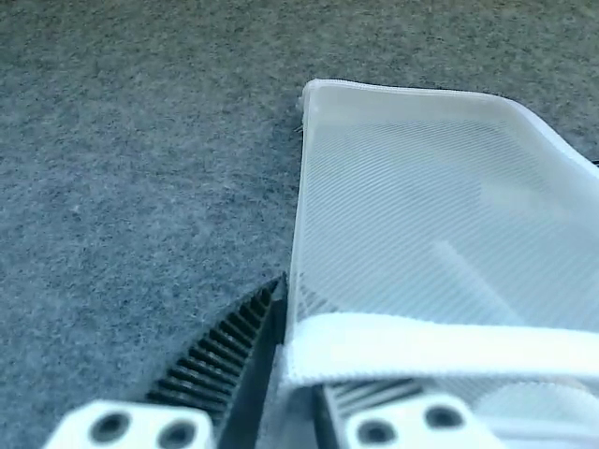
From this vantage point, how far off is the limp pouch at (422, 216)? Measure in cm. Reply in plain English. From where the picture was taken, the limp pouch at (422, 216) is about 21.1cm away.
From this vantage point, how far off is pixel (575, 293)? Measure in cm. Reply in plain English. From where the picture was taken, pixel (575, 293) is about 18.8cm away.
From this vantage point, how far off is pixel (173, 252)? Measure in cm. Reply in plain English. From where the picture was taken, pixel (173, 252) is about 23.8cm away.
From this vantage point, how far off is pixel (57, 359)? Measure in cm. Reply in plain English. From where the picture was taken, pixel (57, 359) is about 20.9cm away.
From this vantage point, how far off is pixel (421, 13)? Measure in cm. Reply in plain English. From where the picture was taken, pixel (421, 13) is about 33.0cm away.
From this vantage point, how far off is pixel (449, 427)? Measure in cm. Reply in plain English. From where the picture was taken, pixel (449, 427) is about 7.2cm away.
